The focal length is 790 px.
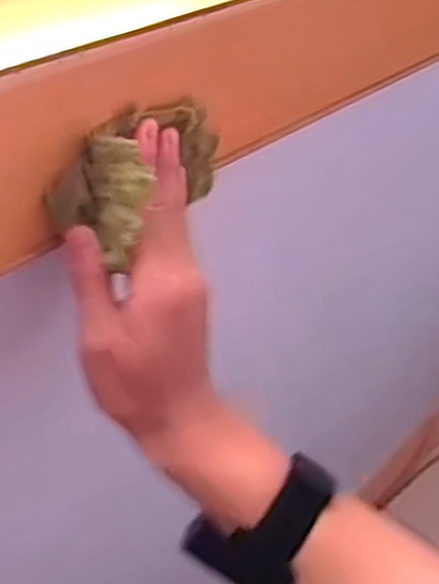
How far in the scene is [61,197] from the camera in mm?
379

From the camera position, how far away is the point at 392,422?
1674 millimetres

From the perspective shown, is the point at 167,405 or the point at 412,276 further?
the point at 412,276

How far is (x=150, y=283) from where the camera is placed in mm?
387

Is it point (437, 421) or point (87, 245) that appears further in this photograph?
point (437, 421)

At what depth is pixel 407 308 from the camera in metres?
1.64

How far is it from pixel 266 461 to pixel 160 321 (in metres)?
0.09

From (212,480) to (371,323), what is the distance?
1.32m

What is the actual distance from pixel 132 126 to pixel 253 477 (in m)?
0.18

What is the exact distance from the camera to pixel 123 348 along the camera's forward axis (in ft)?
1.27

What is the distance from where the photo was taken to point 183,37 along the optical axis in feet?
1.31

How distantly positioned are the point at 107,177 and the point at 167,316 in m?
0.07

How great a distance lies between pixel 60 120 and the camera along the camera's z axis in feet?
1.17

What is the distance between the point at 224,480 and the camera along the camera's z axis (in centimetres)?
40.6

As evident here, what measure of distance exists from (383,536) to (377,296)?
4.301 feet

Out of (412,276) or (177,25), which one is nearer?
(177,25)

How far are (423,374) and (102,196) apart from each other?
134.4 cm

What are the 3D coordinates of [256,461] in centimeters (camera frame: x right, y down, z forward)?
(1.7, 8.2, 41.6)

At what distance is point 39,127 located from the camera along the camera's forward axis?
348 millimetres

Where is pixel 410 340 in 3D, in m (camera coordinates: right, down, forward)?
(0.372, 0.087, 1.645)

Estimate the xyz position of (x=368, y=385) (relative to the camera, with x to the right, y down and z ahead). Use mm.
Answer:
(295, 180, 1690)
